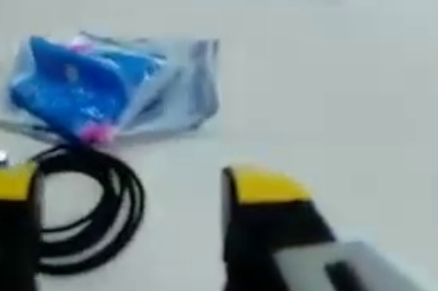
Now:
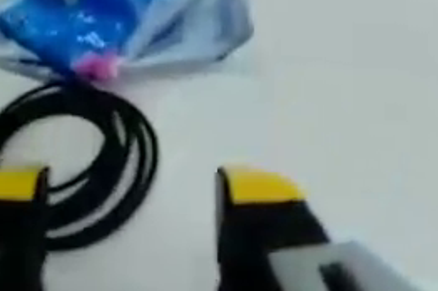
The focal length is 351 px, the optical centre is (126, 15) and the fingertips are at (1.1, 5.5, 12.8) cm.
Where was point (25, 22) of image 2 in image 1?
[35, 95]
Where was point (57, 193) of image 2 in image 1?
[61, 232]
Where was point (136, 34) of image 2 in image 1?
[127, 108]
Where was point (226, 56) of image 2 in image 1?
[198, 125]
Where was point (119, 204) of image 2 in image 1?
[114, 240]
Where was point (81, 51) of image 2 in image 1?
[83, 120]
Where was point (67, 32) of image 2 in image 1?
[71, 105]
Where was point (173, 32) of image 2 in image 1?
[156, 106]
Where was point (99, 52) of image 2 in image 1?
[97, 122]
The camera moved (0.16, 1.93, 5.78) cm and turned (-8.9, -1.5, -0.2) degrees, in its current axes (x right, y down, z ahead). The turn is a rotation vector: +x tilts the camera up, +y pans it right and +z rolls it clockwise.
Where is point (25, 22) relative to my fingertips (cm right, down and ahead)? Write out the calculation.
In image 1: (35, 95)
Lens distortion: too large to triangulate
Estimated depth ≈ 26.4 cm
Right of the camera ≈ -7.8 cm
Down from the camera ≈ 0.5 cm
Offset = (right, down, depth) − fingertips = (-7.8, 0.5, 26.4) − (1.1, 5.5, 12.8) = (-8.9, -5.0, 13.6) cm
Between the fingers? no
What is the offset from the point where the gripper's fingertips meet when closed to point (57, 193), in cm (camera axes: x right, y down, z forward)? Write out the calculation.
In image 1: (61, 232)
Lens distortion: too large to triangulate
Estimated depth ≈ 16.6 cm
Right of the camera ≈ -3.6 cm
Down from the camera ≈ 9.4 cm
Offset = (right, down, depth) − fingertips = (-3.6, 9.4, 16.6) − (1.1, 5.5, 12.8) = (-4.7, 3.9, 3.8) cm
Between the fingers? no
